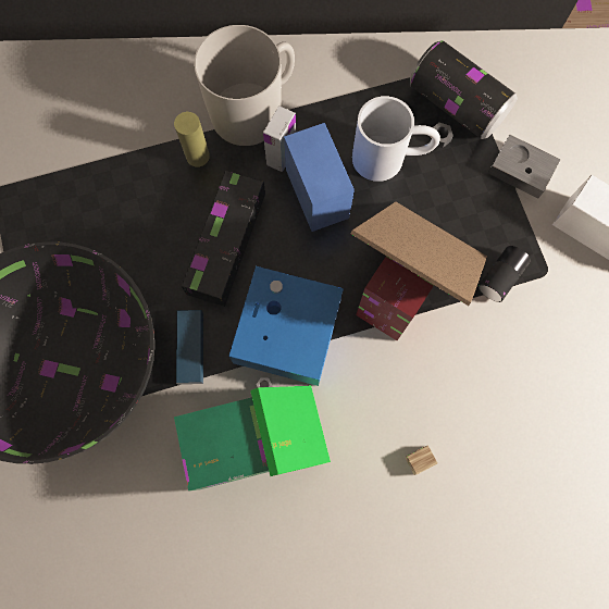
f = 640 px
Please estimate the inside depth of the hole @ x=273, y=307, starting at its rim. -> ~2.1 centimetres
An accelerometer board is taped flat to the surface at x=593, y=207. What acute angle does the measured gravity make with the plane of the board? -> ~90 deg
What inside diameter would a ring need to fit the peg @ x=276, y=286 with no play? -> ~1.4 centimetres
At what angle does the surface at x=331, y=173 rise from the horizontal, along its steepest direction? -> ~0 deg
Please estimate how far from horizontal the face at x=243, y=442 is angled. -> ~0 deg
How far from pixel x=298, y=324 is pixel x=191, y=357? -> ~13.0 centimetres
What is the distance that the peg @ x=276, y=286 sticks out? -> ~0.7 centimetres
